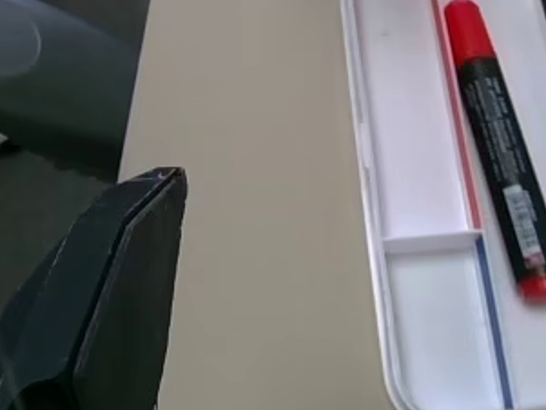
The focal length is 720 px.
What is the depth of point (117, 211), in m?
0.10
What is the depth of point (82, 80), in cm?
46.7
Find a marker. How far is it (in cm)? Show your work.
Pixel: (526, 233)
Opposite edges: (480, 156), (523, 143)
Apparent size = √((523 − 480)² + (156 − 143)²) = 45 px
Actual size ≈ 1.7 cm
Distance from the camera = focal length × actual size / apparent size = 720 × 1.7 / 45 = 27.2 cm
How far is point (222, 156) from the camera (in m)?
0.27
